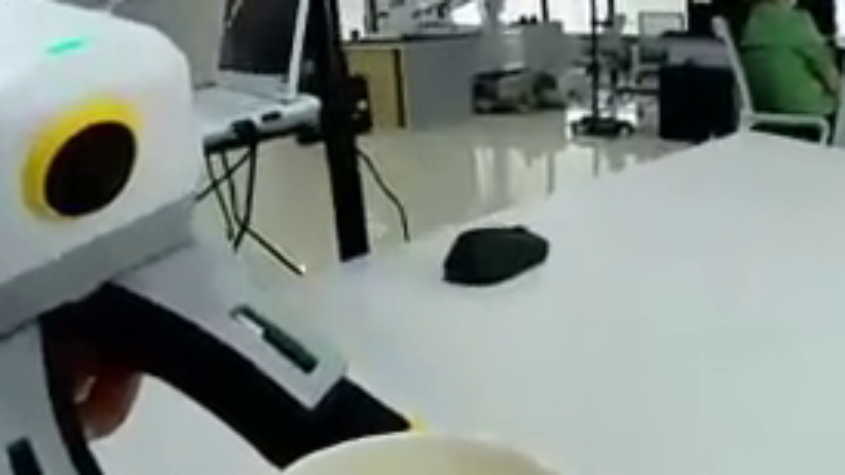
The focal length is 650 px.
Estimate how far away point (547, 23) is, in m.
5.10
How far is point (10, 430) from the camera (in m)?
0.12
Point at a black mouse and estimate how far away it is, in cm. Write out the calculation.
Location: (488, 254)
Opposite edges: (448, 256), (547, 256)
Size in the image = 547 - 448 = 99 px
True size ≈ 9.0 cm
Distance from the camera = focal length × true size / size in the image = 650 × 9.0 / 99 = 59.1 cm
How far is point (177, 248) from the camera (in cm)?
17.1
